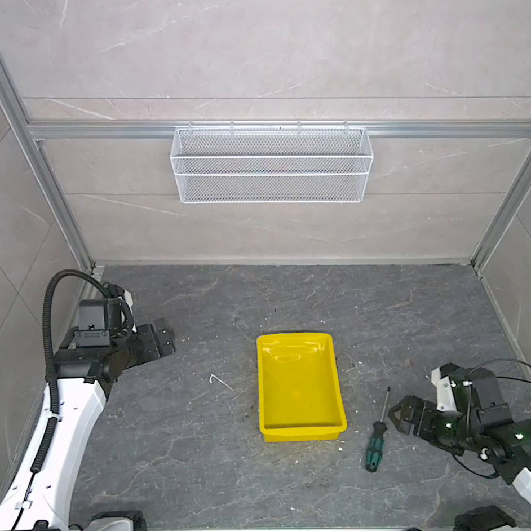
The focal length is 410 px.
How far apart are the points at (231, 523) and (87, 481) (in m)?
0.307
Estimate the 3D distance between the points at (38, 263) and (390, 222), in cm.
93.2
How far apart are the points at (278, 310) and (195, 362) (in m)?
0.265
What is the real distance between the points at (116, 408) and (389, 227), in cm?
86.8
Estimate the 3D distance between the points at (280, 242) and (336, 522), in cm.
73.6
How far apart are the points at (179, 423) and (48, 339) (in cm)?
44.2
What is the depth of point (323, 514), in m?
0.798
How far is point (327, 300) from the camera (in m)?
1.151
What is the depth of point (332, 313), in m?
1.121
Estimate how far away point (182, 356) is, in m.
1.024
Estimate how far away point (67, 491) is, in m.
0.447
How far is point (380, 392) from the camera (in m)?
0.965
